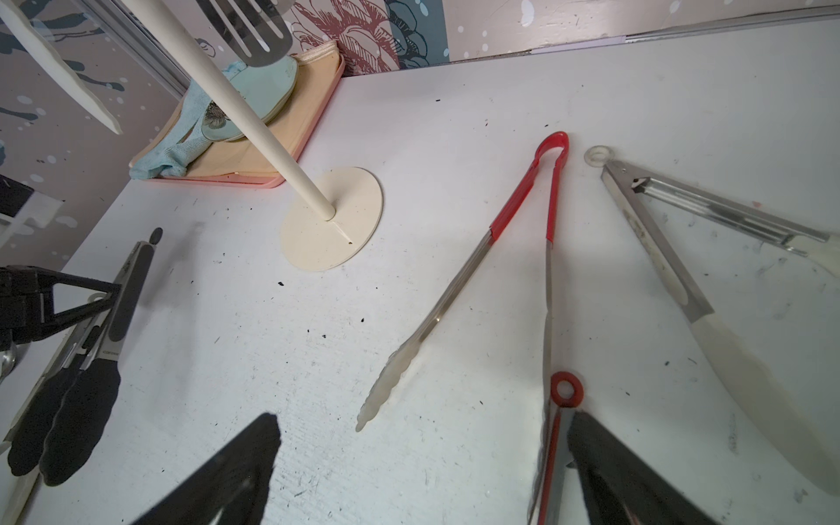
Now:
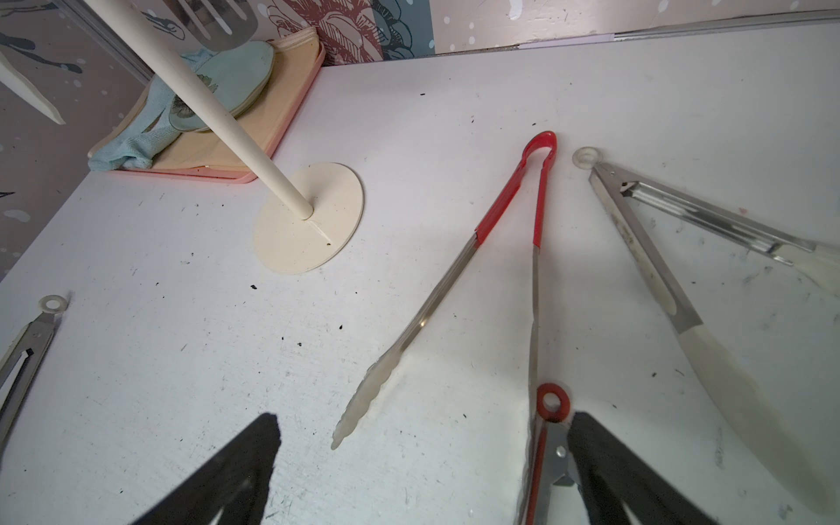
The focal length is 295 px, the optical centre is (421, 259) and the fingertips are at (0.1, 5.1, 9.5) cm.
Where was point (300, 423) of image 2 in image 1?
[325, 409]
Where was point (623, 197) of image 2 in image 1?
[635, 194]
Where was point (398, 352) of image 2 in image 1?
[417, 343]
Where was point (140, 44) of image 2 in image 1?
[189, 63]
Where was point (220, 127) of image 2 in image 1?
[253, 133]
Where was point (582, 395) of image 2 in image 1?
[595, 383]
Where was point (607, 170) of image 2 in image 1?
[618, 168]
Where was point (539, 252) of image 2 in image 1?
[552, 247]
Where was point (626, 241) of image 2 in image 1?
[637, 235]
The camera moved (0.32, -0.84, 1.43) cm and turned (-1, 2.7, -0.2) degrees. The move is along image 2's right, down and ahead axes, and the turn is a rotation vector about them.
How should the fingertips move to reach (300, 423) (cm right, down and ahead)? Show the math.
In image 1: (325, 409)
Lens distortion: small
Without the rotation = (325, 409) rotated by (1, -2.7, 0.2) degrees = (310, 405)
Parallax in y = 405 - 423 = -18 px
Pixels from centre = 405 - 259 = 146 px
Depth = (focal length * move down - pixels from centre * move ahead) / parallax = (295 * (-0.84) - 146 * 1.43) / (-18) = (-247.8 - 208.78) / (-18) = -456.58 / (-18) = 25.4 cm
Right of the camera ≈ -10.5 cm
Down from the camera ≈ 13.2 cm
From the fingertips = (right, down, depth) - fingertips = (-10.5, 13.2, 25.4) - (0.1, 5.1, 9.5) = (-10.6, 8.1, 15.9) cm
Between the fingers? no
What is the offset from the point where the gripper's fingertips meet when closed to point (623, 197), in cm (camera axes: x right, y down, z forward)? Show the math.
In image 1: (635, 194)
Lens distortion: small
Without the rotation = (635, 194) rotated by (1, -2.7, 0.2) degrees = (615, 191)
Parallax in x = 615 - 623 = -8 px, too small to triangulate
Depth by eye ≈ 23.2 cm
Right of the camera ≈ 15.9 cm
Down from the camera ≈ -4.5 cm
From the fingertips = (right, down, depth) - fingertips = (15.9, -4.5, 23.2) - (0.1, 5.1, 9.5) = (15.8, -9.6, 13.7) cm
Between the fingers? no
